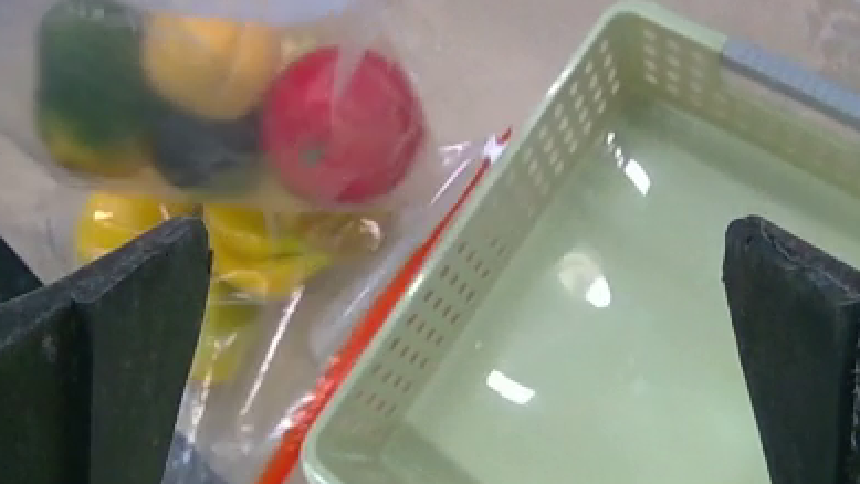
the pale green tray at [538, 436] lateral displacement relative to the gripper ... right by 3.6 centimeters
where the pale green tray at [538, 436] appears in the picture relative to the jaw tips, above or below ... below
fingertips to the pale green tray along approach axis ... 8.7 centimeters
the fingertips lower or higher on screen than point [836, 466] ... higher
